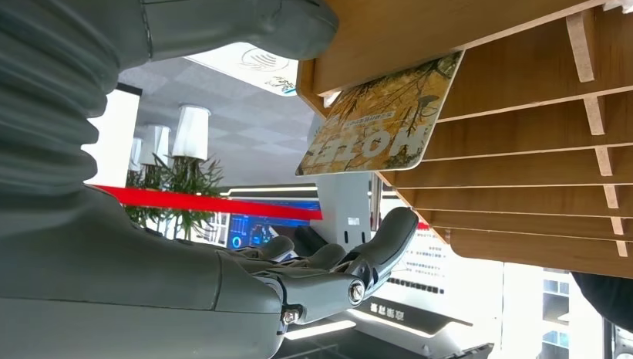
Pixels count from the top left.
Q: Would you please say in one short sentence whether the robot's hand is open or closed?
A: The robot's hand is open.
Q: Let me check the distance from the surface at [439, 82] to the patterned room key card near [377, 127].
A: About 0.9 in apart.
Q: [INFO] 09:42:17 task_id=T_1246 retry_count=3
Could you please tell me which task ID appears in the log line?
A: The task ID is T_1246.
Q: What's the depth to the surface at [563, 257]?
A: The surface at [563, 257] sits about 7.7 in away.
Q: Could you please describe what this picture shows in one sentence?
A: An upside-down view shows a dark grey robotic hand near a slatted wooden rack and a gold patterned card, with potted plants and a bright indoor space in the background.
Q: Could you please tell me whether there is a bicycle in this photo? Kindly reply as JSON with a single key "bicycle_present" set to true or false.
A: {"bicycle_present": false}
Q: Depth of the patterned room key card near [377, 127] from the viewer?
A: It's about 4.3 in away.
